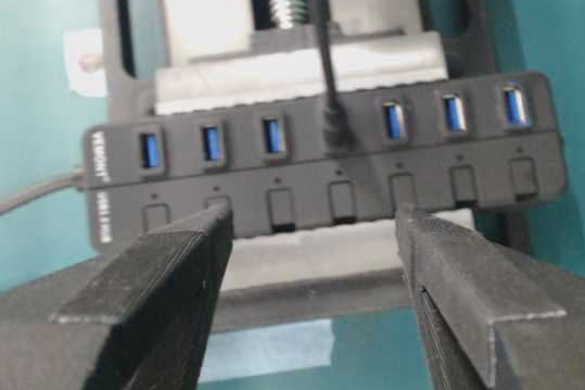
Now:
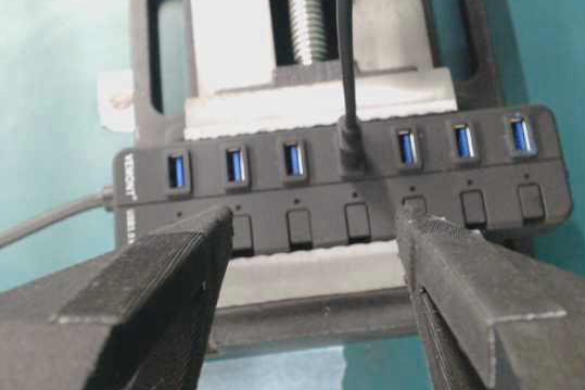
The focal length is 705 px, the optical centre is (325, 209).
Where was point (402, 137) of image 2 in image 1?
[388, 109]
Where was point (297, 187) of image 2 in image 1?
[278, 165]
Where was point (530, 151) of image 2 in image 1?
[523, 123]
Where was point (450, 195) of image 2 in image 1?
[440, 171]
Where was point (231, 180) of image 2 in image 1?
[208, 159]
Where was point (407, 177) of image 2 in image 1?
[394, 153]
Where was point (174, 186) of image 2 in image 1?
[147, 166]
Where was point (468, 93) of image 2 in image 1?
[459, 53]
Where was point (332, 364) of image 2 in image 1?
[320, 338]
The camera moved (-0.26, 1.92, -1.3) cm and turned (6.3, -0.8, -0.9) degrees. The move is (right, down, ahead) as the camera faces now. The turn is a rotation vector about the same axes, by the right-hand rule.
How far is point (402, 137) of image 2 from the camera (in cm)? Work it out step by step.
Same point in image 1: (388, 109)
Lens distortion: small
Corrected for the turn = (388, 109) rotated by (-6.3, 0.8, 0.9) degrees = (398, 188)
Shift in y = 188 − 137 = 51 px
Pixels from centre = 188 − 209 = -21 px
Depth = (focal length × move down − pixels from centre × move ahead) ÷ shift = (705 × 1.92 − (-21) × (-1.3)) ÷ 51 = (1353.6 − 27.3) ÷ 51 = 1326.3 ÷ 51 = 26.0 cm
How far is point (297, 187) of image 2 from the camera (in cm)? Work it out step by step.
Same point in image 1: (278, 165)
Lens distortion: small
Corrected for the turn = (278, 165) rotated by (-6.3, 0.8, 0.9) degrees = (288, 242)
Shift in y = 242 − 187 = 55 px
Pixels from centre = 242 − 209 = 33 px
Depth = (focal length × move down − pixels from centre × move ahead) ÷ shift = (705 × 1.92 − 33 × (-1.3)) ÷ 55 = (1353.6 − (-42.9)) ÷ 55 = 1396.5 ÷ 55 = 25.4 cm
